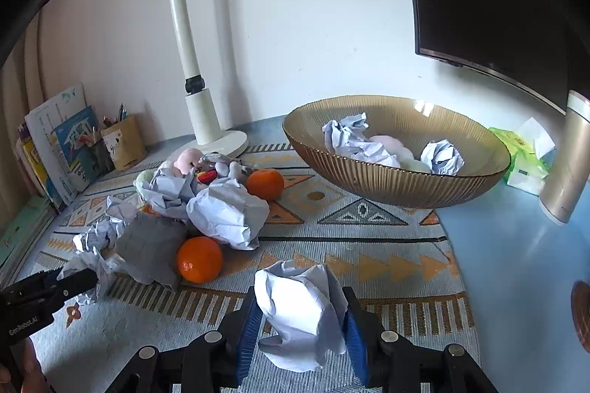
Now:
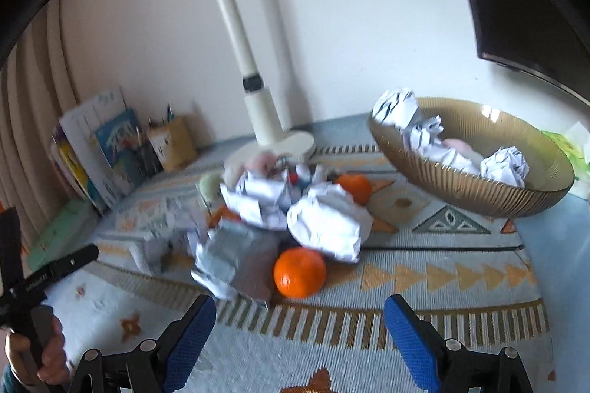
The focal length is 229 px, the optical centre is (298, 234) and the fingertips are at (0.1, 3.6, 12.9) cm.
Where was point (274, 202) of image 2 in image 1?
[177, 196]
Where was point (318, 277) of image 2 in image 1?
[214, 263]
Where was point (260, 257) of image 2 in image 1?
[165, 246]
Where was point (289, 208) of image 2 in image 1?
[188, 201]
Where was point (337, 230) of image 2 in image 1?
[227, 219]
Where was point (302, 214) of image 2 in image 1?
[198, 206]
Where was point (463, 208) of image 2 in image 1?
[379, 201]
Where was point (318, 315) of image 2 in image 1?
[214, 299]
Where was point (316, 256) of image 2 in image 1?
[213, 244]
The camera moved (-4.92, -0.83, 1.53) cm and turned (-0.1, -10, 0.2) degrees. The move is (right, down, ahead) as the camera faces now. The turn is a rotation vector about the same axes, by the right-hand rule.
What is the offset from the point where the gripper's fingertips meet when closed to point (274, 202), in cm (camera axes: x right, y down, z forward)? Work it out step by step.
Match in image 1: (177, 196)
Lens distortion: too large to triangulate
Depth by eye ≈ 15.9 cm
Right of the camera = (x - centre x) · depth / focal length = (274 - 298) · 15.9 / 229 = -1.7 cm
Down from the camera = (y - centre y) · depth / focal length = (202 - 234) · 15.9 / 229 = -2.2 cm
Offset = (right, down, depth) - fingertips = (-1.7, -2.2, 15.9) - (0.1, 3.6, 12.9) = (-1.8, -5.8, 3.0) cm
Would closing now pinch that exact spot? no
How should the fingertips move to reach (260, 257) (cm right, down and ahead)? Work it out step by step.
Match in image 1: (165, 246)
Lens distortion: too large to triangulate
Depth by eye ≈ 16.2 cm
Right of the camera = (x - centre x) · depth / focal length = (260 - 298) · 16.2 / 229 = -2.7 cm
Down from the camera = (y - centre y) · depth / focal length = (257 - 234) · 16.2 / 229 = 1.6 cm
Offset = (right, down, depth) - fingertips = (-2.7, 1.6, 16.2) - (0.1, 3.6, 12.9) = (-2.8, -2.0, 3.3) cm
Would closing now pinch that exact spot? no
